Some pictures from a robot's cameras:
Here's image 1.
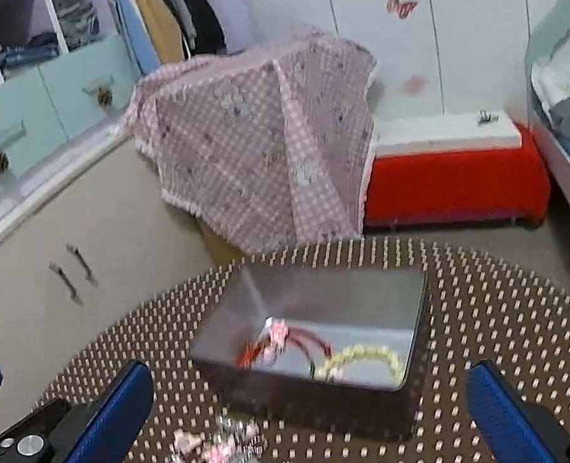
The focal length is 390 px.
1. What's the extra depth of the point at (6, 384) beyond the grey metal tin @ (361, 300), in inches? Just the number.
13.5
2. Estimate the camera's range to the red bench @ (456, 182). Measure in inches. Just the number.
51.7
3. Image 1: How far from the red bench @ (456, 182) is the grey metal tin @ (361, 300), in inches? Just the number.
47.1
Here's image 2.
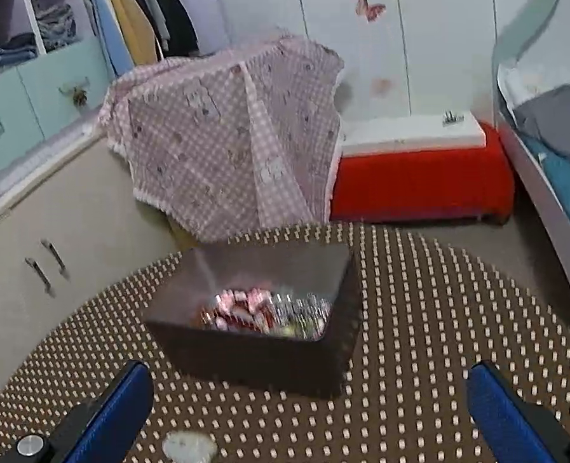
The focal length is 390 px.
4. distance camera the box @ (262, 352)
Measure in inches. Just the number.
9.5
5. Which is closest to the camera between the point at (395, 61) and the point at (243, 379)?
point at (243, 379)
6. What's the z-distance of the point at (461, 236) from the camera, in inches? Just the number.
56.2
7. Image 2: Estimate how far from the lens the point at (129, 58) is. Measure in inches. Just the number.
45.7
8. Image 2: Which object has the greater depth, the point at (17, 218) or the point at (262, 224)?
point at (262, 224)
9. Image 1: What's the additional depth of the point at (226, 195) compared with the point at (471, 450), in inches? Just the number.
37.5
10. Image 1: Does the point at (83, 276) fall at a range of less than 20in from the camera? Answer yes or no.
No.
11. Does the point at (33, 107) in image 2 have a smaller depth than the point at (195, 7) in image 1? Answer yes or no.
Yes.
